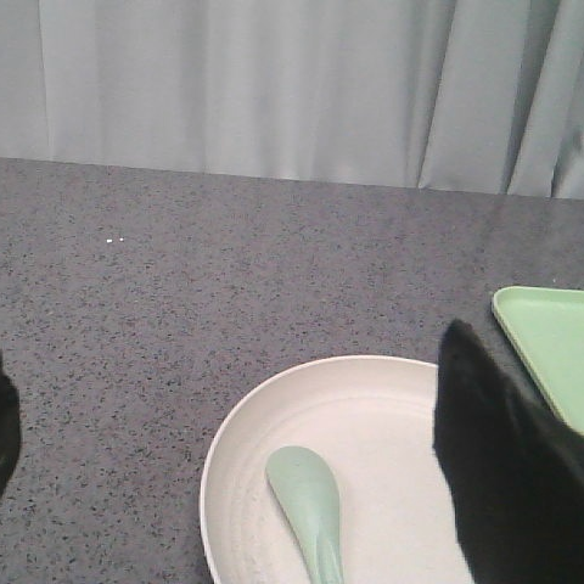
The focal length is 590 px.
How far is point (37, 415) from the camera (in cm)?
36.5
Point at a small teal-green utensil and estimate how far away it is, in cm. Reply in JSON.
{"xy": [302, 479], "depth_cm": 31.9}
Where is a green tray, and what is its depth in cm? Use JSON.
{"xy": [570, 335], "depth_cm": 47.4}
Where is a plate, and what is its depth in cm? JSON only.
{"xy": [360, 410], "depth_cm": 37.9}
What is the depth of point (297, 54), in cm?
64.9
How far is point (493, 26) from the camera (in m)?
0.619
